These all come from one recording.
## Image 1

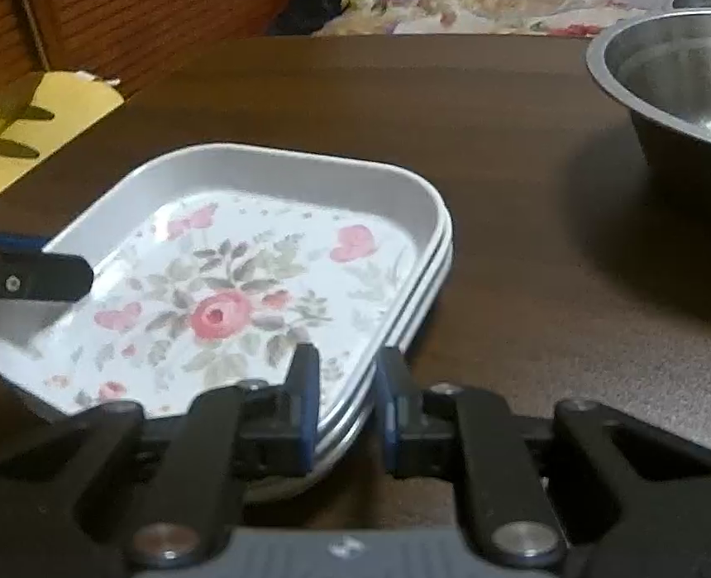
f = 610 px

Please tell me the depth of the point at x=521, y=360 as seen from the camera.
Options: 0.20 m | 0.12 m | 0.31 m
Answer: 0.20 m
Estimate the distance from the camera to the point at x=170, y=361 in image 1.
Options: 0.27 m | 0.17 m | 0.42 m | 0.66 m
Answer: 0.17 m
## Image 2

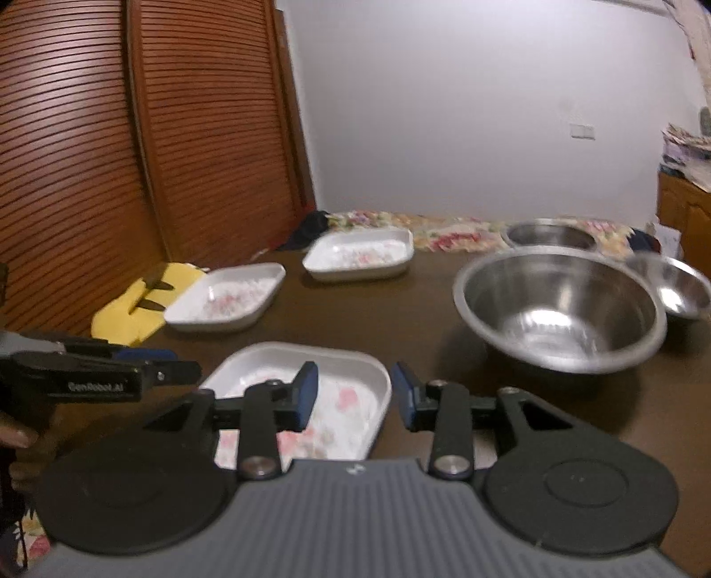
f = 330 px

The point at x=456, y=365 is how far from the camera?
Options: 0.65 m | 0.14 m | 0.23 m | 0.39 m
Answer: 0.23 m
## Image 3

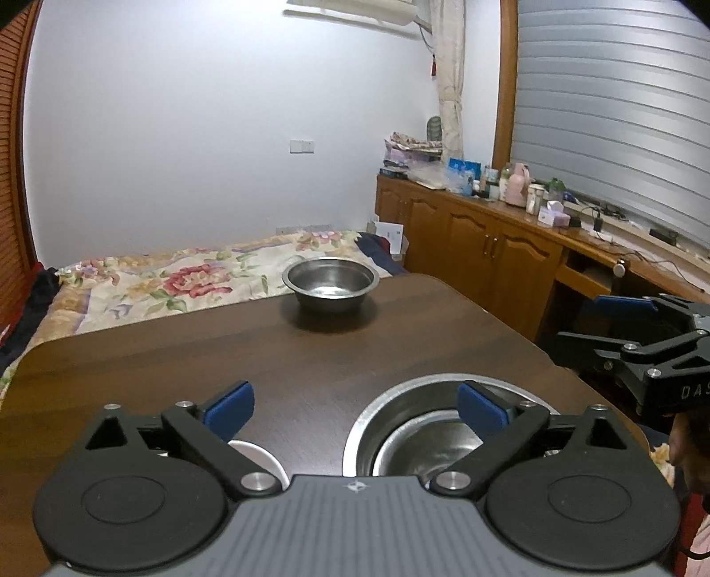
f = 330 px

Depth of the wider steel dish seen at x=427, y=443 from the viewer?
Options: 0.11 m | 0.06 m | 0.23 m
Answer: 0.23 m
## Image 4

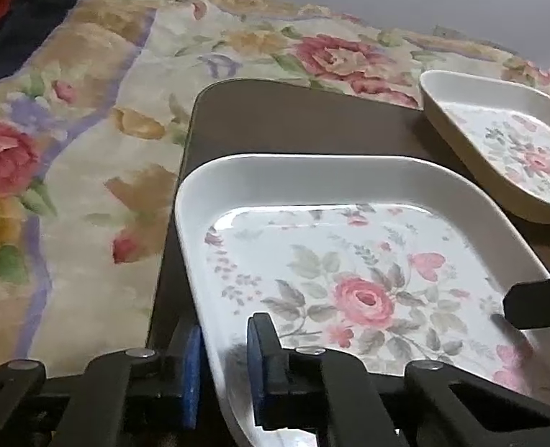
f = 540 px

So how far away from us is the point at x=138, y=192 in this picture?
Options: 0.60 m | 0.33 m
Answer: 0.60 m
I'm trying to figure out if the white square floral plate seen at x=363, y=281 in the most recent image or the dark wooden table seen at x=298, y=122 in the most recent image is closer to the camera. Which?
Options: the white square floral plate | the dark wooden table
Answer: the white square floral plate
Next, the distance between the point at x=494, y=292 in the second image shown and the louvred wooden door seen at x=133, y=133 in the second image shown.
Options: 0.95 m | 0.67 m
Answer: 0.95 m
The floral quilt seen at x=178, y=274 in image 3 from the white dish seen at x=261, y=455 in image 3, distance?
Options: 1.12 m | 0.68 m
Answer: 1.12 m
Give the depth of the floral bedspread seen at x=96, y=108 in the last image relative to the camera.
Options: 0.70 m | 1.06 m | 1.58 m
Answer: 0.70 m
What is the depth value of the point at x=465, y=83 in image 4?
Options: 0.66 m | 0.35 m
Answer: 0.35 m
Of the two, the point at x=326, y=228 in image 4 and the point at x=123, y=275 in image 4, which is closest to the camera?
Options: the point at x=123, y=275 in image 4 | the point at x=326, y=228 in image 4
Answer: the point at x=326, y=228 in image 4
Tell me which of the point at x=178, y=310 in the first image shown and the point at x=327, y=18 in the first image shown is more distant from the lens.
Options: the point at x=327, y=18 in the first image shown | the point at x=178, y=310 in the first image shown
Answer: the point at x=327, y=18 in the first image shown
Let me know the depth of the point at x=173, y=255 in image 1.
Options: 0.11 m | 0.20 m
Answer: 0.20 m
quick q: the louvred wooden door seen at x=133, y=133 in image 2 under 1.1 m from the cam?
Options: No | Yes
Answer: Yes
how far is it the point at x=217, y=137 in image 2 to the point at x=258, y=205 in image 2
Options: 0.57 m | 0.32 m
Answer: 0.32 m
